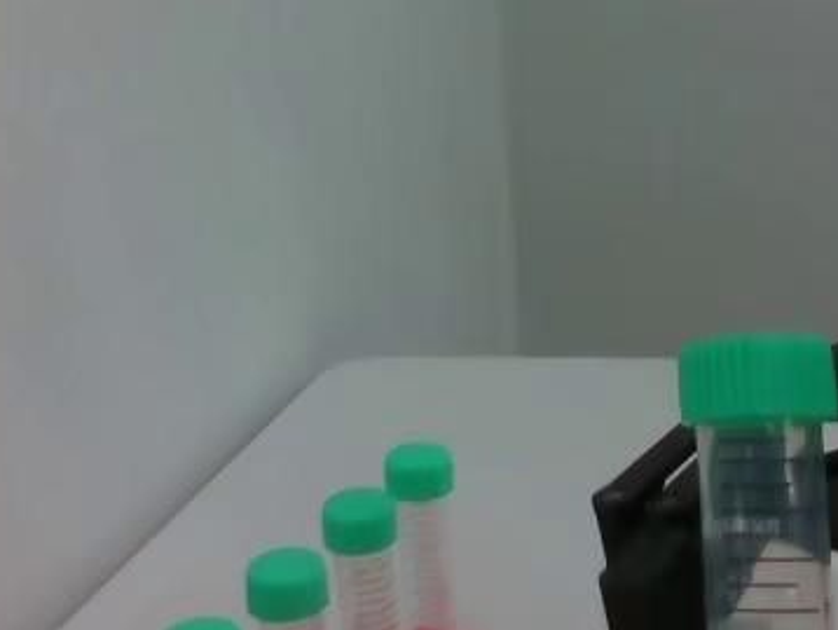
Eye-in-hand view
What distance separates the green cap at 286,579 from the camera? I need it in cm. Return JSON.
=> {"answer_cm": 34}
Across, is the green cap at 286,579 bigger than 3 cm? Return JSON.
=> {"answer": false}
